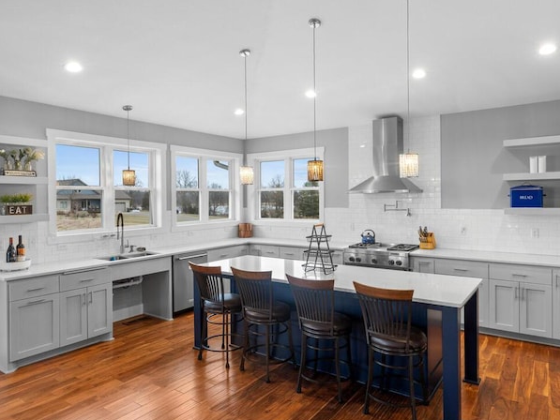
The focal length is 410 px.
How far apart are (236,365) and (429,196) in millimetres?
3434

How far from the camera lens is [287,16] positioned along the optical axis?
2.71 meters

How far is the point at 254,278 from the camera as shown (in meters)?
3.44

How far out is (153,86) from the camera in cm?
420

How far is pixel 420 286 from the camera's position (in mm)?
3141

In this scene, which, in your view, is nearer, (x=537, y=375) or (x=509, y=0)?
(x=509, y=0)

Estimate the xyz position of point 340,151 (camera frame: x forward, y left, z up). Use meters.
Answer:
(6.44, -0.95, 0.92)

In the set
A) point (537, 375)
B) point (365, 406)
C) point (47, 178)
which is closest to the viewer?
point (365, 406)

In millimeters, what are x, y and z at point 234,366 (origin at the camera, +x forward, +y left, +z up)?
(3842, 426, -1479)

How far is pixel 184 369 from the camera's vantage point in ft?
12.5

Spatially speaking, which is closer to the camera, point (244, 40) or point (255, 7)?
point (255, 7)

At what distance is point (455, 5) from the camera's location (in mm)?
2530

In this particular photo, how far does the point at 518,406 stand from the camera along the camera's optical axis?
306 cm

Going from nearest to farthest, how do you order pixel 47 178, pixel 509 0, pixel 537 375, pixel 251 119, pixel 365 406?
pixel 509 0 → pixel 365 406 → pixel 537 375 → pixel 47 178 → pixel 251 119

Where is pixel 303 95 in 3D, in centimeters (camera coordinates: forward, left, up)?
(459, -26, 129)

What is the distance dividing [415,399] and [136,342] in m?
3.05

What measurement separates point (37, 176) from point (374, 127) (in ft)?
13.8

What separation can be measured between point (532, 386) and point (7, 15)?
4780 mm

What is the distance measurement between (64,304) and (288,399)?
2.54 meters

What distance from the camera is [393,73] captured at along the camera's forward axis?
3.84m

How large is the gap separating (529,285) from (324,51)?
10.8 ft

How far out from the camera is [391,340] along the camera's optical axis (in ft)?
9.19

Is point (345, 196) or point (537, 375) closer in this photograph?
point (537, 375)
